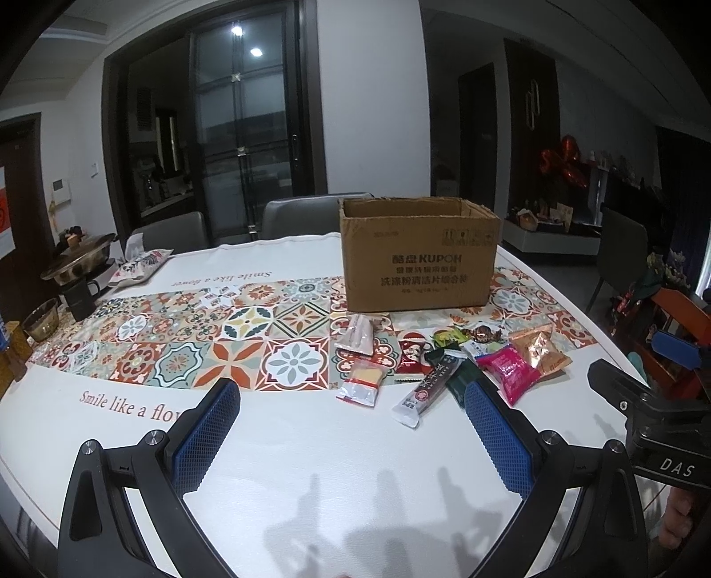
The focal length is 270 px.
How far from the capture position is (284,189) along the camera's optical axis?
150.0cm

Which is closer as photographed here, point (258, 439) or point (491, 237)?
point (258, 439)

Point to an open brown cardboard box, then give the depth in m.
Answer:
(420, 255), 0.364 m

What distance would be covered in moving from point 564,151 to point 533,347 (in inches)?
113.36

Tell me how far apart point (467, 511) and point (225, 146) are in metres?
1.81

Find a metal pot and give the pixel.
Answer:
(82, 258)

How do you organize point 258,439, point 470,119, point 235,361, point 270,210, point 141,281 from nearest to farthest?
point 258,439
point 235,361
point 141,281
point 270,210
point 470,119

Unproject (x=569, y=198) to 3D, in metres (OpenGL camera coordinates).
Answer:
(2.207, 1.049, -1.963)

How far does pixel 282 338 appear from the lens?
378 mm

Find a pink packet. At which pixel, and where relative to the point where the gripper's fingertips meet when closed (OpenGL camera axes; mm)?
[509, 372], offset (172, -42, -126)

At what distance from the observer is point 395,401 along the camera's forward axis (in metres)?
0.27

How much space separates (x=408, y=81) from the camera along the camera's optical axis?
110.3 cm

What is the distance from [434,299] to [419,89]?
1.39 meters

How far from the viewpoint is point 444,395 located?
273 mm

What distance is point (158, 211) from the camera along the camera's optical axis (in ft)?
6.02

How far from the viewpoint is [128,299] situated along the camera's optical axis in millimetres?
525

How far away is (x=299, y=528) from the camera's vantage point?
0.528ft

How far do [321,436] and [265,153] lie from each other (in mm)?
1584

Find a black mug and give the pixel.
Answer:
(79,295)

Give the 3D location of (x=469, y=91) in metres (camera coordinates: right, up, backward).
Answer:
(1.424, 2.548, -2.352)

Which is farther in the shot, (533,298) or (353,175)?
(353,175)

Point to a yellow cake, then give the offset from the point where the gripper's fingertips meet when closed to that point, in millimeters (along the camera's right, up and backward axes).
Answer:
(364, 383), offset (13, -53, -156)

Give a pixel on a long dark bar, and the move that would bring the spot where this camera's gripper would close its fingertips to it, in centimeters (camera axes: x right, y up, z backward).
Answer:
(429, 386), offset (7.9, -5.1, -13.1)
